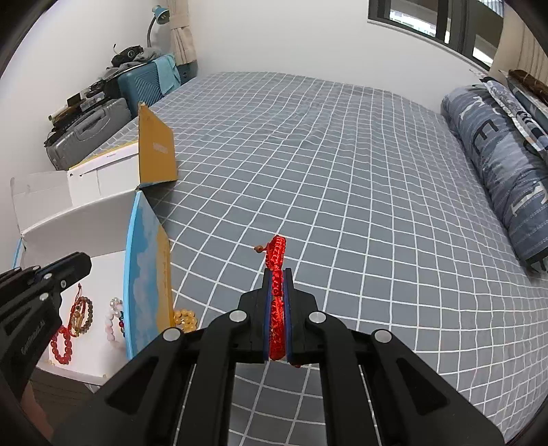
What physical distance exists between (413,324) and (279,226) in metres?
0.27

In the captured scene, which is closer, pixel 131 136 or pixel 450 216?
pixel 450 216

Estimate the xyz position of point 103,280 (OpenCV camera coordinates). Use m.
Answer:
(-0.300, 0.097, 0.256)

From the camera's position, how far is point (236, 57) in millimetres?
884

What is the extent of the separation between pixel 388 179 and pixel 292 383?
0.47 m

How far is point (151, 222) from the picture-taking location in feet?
0.81

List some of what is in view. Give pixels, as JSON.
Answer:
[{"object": "yellow bead bracelet", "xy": [185, 319]}, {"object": "red woven cord bracelet", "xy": [276, 254]}]

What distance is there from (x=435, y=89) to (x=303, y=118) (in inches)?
29.70

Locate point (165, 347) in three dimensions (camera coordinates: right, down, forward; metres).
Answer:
(-0.037, 0.040, 0.051)

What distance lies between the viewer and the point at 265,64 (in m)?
0.89

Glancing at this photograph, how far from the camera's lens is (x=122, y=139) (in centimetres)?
59.4

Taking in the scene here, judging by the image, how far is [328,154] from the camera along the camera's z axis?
51.6 cm

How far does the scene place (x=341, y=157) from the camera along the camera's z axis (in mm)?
513

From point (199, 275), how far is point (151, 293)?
9.0 centimetres

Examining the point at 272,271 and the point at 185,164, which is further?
the point at 185,164

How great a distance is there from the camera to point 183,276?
280mm

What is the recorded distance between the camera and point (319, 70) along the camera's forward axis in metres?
0.84

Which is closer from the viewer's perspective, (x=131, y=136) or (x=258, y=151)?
(x=258, y=151)
